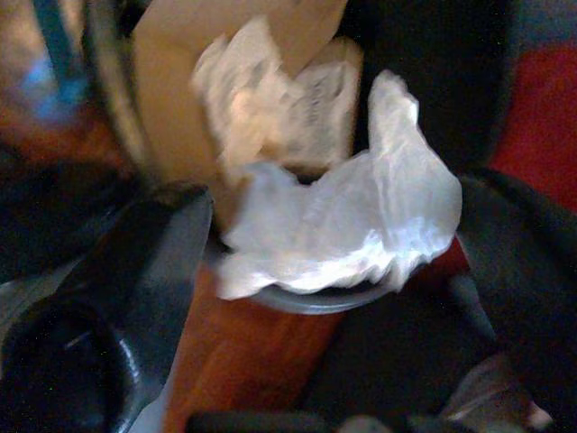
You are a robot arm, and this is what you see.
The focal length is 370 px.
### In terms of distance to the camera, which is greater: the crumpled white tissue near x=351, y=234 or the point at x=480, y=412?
the point at x=480, y=412

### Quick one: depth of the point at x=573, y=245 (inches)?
2.5 inches

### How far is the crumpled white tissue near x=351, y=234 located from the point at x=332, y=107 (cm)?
28.8 centimetres

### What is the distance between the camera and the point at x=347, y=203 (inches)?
4.1 inches

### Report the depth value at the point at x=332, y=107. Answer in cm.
36.7 centimetres

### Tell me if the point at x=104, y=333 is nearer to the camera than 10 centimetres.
yes

